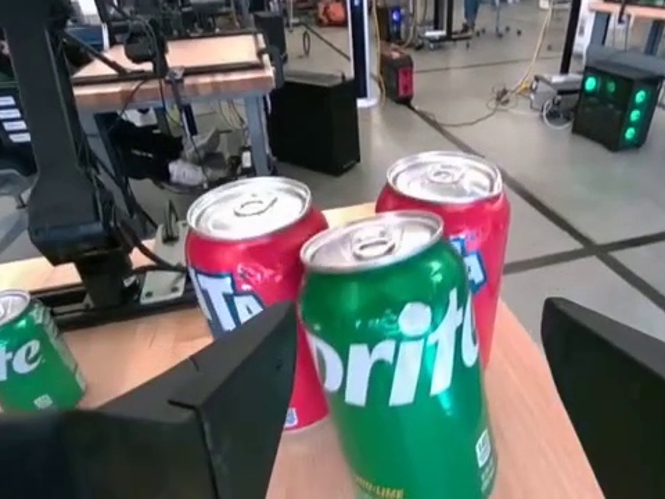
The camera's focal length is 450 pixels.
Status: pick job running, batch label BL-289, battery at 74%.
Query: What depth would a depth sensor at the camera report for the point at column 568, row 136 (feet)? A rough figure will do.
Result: 10
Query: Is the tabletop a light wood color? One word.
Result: Yes
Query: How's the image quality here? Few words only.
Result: Well lit, slightly soft
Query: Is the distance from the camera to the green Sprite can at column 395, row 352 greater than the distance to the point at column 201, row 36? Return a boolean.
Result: False
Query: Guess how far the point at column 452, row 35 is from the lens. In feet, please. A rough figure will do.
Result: 18
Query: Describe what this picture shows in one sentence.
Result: Red and green soda cans sit on a light wooden surface between dark gripper fingers, with a workshop-like room and computer equipment behind them.
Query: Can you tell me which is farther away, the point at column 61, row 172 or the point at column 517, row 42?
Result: point at column 517, row 42
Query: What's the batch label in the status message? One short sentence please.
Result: The batch label is BL-289.
